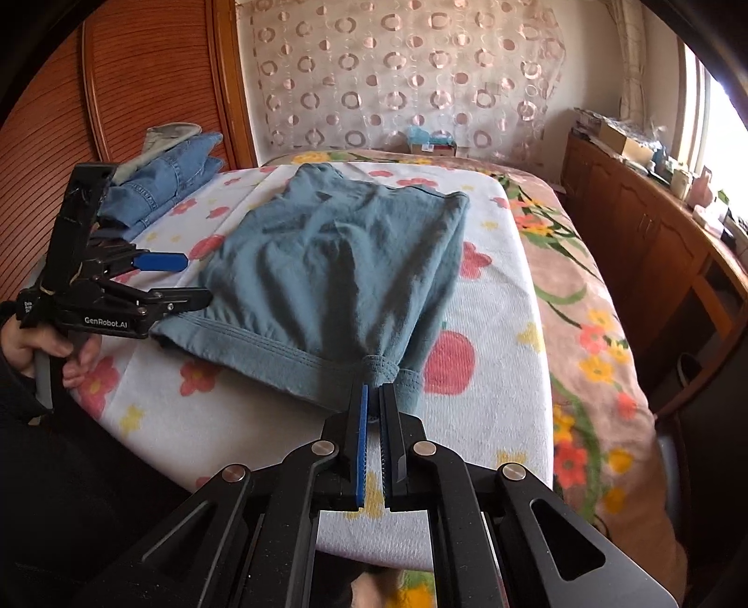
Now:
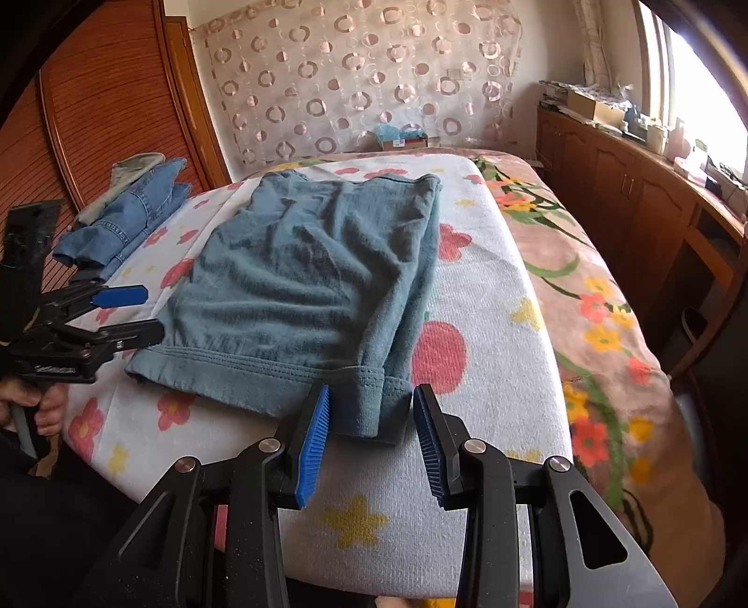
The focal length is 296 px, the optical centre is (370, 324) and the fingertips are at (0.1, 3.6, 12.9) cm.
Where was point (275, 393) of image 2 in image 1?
[298, 374]
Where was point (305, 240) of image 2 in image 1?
[333, 237]
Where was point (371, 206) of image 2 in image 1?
[402, 214]
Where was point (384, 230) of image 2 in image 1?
[411, 239]
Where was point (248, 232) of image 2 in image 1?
[282, 218]
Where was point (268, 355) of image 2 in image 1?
[296, 341]
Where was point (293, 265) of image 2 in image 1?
[320, 259]
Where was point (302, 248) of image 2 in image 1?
[330, 244]
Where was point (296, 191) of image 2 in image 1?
[332, 186]
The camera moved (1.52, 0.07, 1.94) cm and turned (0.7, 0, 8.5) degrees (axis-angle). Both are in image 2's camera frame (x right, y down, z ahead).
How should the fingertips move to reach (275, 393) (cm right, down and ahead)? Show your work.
Match in image 1: (298, 374)
Lens distortion: too large to triangulate
Depth ~ 13.7 cm
Right of the camera ~ -4.6 cm
Down from the camera ~ 3.4 cm
From the fingertips = (right, down, depth) - fingertips = (-4.6, 3.4, 13.7) - (0.1, 3.6, 12.9) = (-4.7, -0.2, 0.8) cm
Is that point where the fingertips would close? maybe
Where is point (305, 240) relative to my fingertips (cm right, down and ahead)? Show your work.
Match in image 1: (333, 237)
Lens distortion: too large to triangulate
Depth ~ 22.1 cm
Right of the camera ~ -5.1 cm
Down from the camera ~ -6.5 cm
From the fingertips = (right, down, depth) - fingertips = (-5.1, -6.5, 22.1) - (0.1, 3.6, 12.9) = (-5.2, -10.1, 9.2) cm
Is that point where the fingertips would close? no
